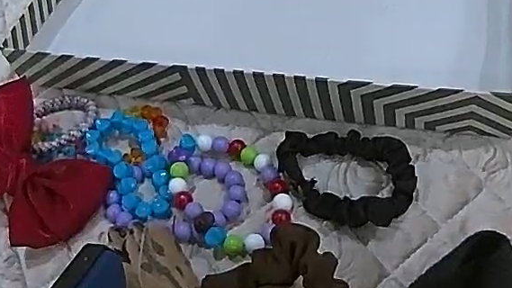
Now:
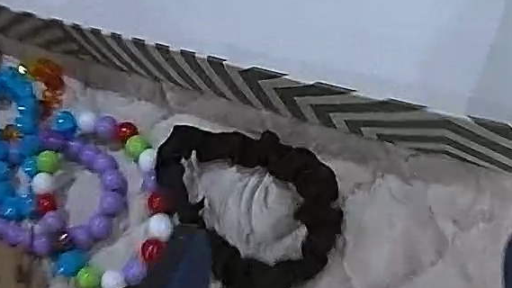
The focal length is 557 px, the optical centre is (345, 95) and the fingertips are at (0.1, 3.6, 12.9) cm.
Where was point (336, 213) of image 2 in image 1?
[413, 169]
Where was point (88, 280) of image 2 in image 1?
[234, 244]
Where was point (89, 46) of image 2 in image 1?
[200, 85]
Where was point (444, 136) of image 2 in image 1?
[471, 112]
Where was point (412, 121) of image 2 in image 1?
[450, 104]
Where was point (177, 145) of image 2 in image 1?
[290, 144]
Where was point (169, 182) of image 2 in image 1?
[289, 168]
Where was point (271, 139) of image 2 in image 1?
[355, 135]
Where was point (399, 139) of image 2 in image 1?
[440, 122]
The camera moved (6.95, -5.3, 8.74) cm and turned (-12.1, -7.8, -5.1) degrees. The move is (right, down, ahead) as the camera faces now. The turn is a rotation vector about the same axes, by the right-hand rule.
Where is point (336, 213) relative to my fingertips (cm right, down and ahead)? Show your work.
In image 1: (413, 169)
Lens distortion: small
Without the rotation = (413, 169) rotated by (12.1, 7.8, 5.1) degrees = (489, 61)
Disparity in x = 489 − 336 = 153 px
Pixels from centre = 489 − 345 = 144 px
Depth = (focal length × move right − pixels from centre × move ahead) ÷ disparity = (557 × 6.95 − 144 × 8.74) ÷ 153 = (3871.15 − 1258.56) ÷ 153 = 2612.59 ÷ 153 = 17.1 cm
Right of the camera = (x − centre x) × depth ÷ focal length = (336 − 345) × 17.1 ÷ 557 = -0.3 cm
Down from the camera = (y − centre y) × depth ÷ focal length = (213 − 95) × 17.1 ÷ 557 = 3.6 cm
Offset = (right, down, depth) − fingertips = (-0.3, 3.6, 17.1) − (0.1, 3.6, 12.9) = (-0.4, 0.0, 4.2) cm
Between the fingers? no
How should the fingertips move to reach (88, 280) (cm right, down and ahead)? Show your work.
In image 1: (234, 244)
Lens distortion: too large to triangulate
Depth ≈ 17.1 cm
Right of the camera ≈ -8.9 cm
Down from the camera ≈ 6.4 cm
Offset = (right, down, depth) − fingertips = (-8.9, 6.4, 17.1) − (0.1, 3.6, 12.9) = (-9.0, 2.8, 4.2) cm
Between the fingers? no
